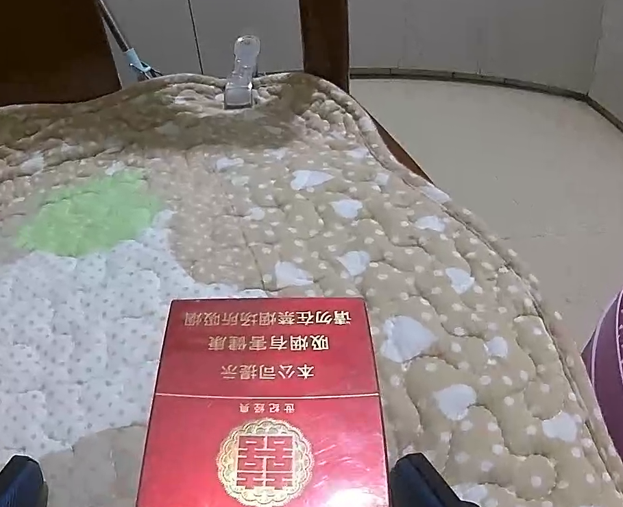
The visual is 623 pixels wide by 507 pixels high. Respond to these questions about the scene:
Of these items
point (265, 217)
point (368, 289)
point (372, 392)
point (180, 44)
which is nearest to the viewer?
point (372, 392)

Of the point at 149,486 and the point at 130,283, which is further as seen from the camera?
the point at 130,283

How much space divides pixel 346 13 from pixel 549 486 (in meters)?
0.266

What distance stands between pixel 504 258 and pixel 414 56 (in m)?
1.572

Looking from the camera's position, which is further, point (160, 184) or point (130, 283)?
point (160, 184)

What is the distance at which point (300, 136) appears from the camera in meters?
0.241

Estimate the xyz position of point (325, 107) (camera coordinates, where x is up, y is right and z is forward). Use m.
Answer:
(0.091, 0.012, 0.252)

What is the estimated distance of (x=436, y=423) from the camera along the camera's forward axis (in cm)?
11.1

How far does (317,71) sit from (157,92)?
0.107 meters

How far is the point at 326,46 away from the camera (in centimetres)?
25.3

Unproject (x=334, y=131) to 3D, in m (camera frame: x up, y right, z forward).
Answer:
(0.071, 0.016, 0.239)

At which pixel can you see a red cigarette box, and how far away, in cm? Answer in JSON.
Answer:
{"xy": [263, 468], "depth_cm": 8.0}

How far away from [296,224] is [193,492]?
4.68 inches

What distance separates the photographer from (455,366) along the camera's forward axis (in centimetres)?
12.5

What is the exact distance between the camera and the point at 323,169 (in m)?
0.205

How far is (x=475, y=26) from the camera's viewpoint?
142.8 centimetres

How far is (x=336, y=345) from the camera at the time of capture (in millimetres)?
105

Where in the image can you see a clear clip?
[242,77]

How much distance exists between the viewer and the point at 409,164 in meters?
0.237
